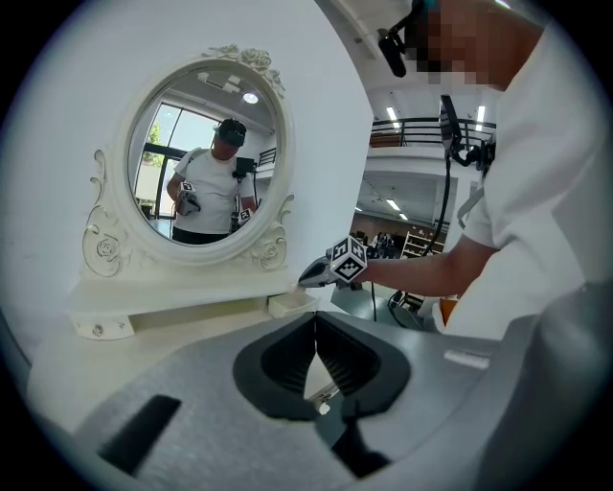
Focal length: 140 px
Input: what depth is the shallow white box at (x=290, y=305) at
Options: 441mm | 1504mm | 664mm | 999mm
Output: 441mm
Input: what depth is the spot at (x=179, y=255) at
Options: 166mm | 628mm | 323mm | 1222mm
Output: 323mm
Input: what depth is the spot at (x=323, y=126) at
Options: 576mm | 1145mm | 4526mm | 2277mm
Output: 576mm
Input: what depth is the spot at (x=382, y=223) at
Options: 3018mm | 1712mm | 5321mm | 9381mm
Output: 5321mm
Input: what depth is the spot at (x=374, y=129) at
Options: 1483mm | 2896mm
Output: 2896mm
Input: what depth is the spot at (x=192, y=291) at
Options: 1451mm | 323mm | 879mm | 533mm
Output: 323mm
